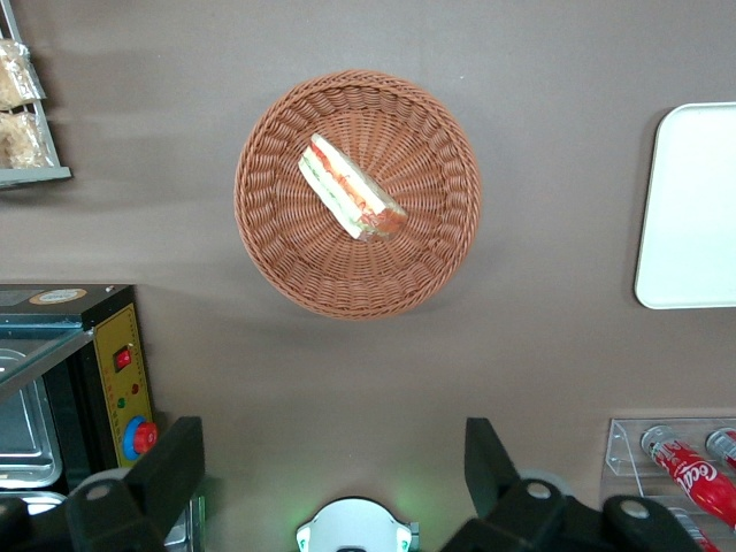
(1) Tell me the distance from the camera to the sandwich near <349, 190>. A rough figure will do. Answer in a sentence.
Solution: It's about 19 inches away.
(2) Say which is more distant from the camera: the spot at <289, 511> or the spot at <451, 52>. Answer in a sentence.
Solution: The spot at <289, 511> is more distant.
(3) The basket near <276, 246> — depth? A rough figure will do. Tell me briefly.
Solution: Close to 23 inches.
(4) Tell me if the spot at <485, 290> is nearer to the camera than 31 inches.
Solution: Yes
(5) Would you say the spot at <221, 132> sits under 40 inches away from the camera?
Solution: Yes
